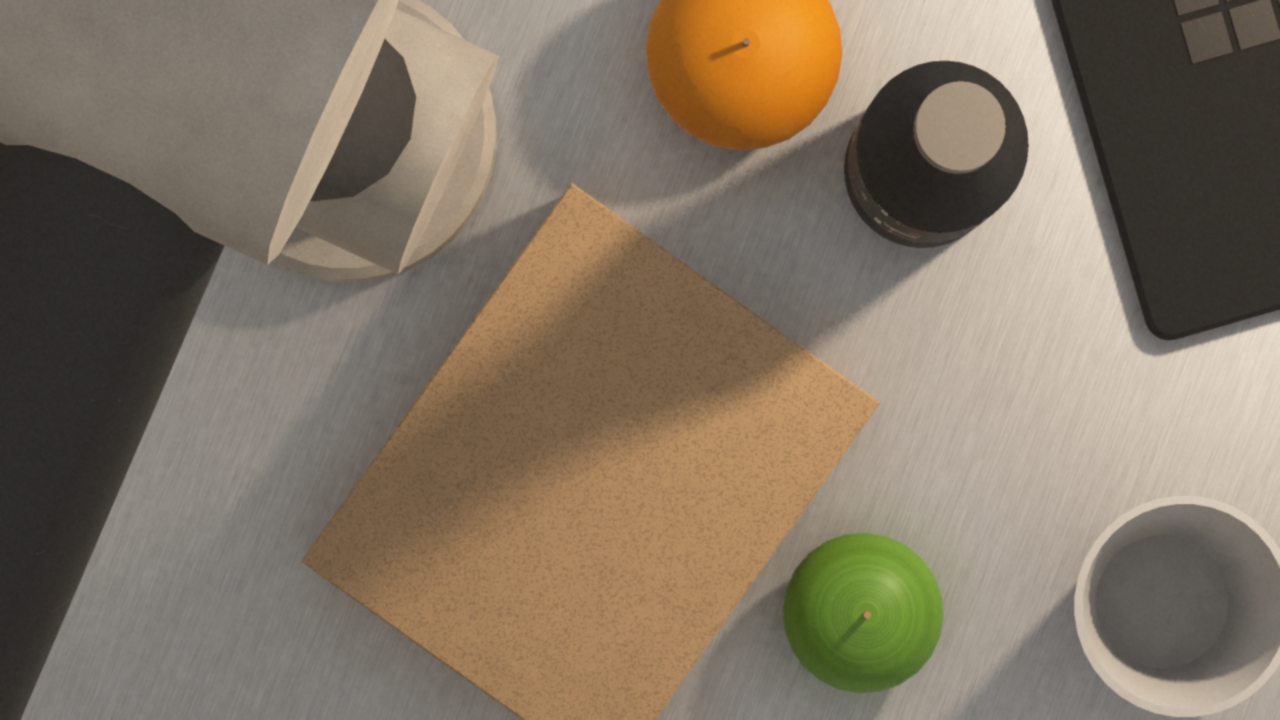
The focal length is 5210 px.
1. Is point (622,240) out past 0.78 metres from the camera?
Yes
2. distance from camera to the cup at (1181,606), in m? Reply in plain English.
Maybe 1.98 metres.
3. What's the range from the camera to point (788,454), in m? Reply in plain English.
I'd estimate 1.93 metres.
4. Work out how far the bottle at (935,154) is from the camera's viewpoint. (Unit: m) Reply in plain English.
The camera is 1.75 metres from the bottle at (935,154).
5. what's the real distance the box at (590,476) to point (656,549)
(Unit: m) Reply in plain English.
They're about 0.04 metres apart.
